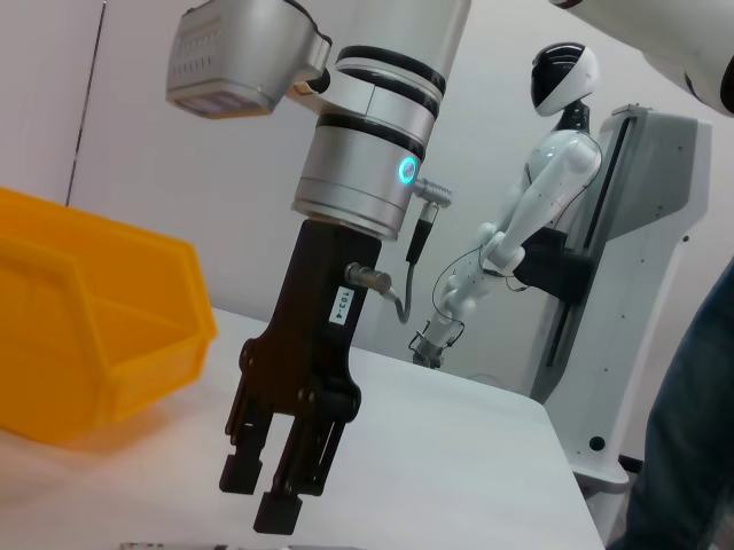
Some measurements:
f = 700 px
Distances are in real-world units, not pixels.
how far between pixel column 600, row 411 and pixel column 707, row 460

Roughly 0.72 metres.

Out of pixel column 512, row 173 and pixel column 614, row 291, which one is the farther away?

Pixel column 512, row 173.

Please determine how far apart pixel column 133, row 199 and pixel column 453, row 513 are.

Roughly 0.57 metres.

